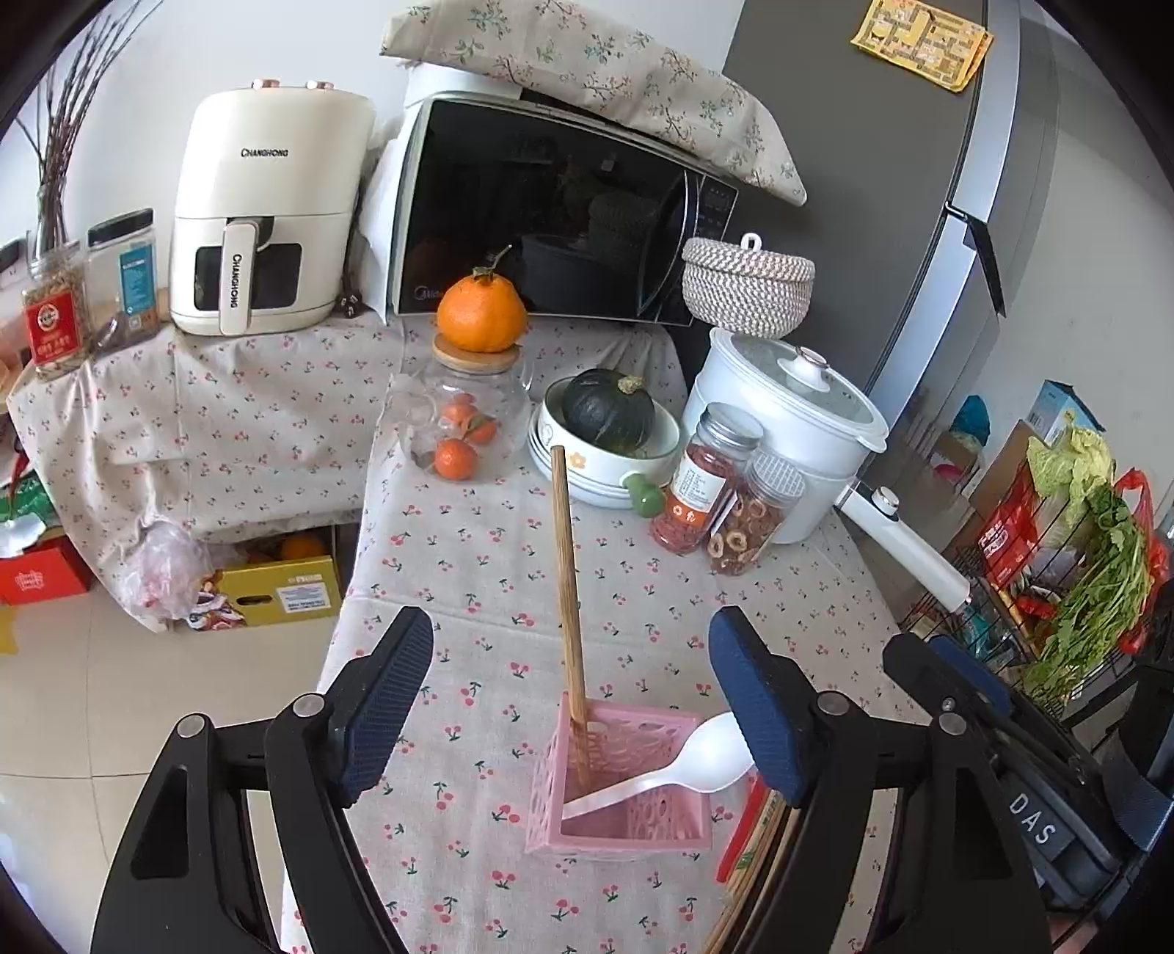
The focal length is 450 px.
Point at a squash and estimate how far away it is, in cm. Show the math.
Pixel: (609, 409)
Edge pixels: (562, 397), (654, 422)
Span in pixels = sqrt((654 - 562)**2 + (422 - 397)**2) = 95 px
Physical span ~ 9.7 cm
Distance = focal length * physical span / span in pixels = 450 * 9.7 / 95 = 45.9 cm
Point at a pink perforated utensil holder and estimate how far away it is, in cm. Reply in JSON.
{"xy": [629, 740], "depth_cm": 22.2}
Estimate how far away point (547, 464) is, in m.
0.45
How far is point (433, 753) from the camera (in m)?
0.25
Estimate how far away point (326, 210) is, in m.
0.37
